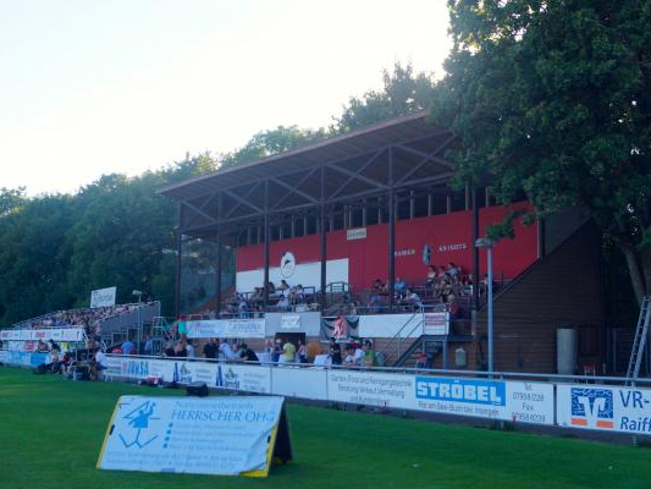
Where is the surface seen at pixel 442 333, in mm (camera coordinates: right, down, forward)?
(3797, 2868, 26421)

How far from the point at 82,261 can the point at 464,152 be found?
4604cm

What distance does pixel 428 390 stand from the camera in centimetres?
1840

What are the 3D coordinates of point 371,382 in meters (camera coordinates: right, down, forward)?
(1.13, 3.34, 19.83)

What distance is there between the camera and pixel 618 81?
67.6 feet

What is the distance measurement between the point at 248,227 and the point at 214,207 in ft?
12.2

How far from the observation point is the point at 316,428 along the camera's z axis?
659 inches

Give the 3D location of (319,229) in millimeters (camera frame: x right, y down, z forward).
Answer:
(-307, -766, 40905)

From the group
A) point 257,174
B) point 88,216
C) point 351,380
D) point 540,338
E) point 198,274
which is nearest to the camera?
point 351,380

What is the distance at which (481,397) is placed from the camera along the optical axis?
17200 millimetres

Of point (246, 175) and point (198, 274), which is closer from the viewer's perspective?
point (246, 175)

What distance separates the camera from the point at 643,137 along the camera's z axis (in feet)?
70.8

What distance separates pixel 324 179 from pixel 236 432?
21.8 metres

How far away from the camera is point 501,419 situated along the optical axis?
16717mm

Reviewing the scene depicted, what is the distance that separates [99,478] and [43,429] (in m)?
5.72

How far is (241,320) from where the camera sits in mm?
35393

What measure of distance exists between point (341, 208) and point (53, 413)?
21989 mm

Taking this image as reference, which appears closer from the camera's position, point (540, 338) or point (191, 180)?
point (540, 338)

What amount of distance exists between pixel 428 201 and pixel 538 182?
13059 millimetres

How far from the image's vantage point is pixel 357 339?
2936cm

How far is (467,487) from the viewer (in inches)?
404

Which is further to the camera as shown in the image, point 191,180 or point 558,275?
point 191,180

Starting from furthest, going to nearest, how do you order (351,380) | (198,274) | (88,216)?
(88,216), (198,274), (351,380)
